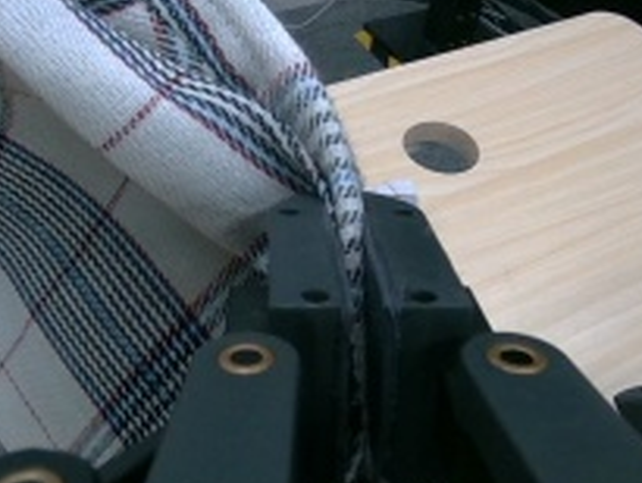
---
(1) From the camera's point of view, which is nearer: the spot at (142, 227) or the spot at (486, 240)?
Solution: the spot at (142, 227)
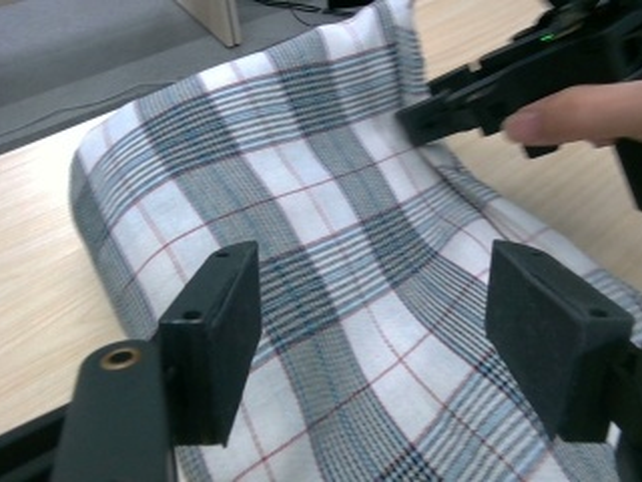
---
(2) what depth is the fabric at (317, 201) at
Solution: approx. 22 cm
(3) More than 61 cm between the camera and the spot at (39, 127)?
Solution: yes
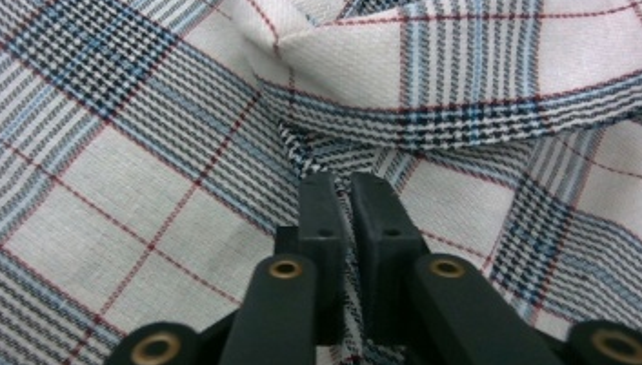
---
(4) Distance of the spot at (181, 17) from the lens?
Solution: approx. 16 cm
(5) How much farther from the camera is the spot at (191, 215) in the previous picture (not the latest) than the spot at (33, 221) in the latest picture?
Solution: 7 cm
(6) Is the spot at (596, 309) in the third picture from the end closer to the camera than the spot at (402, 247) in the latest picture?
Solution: no
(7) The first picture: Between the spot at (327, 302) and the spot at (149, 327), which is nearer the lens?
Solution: the spot at (327, 302)
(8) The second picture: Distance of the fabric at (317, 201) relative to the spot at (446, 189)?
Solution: approx. 9 cm
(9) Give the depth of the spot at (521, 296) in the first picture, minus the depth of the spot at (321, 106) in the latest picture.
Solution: 25 cm
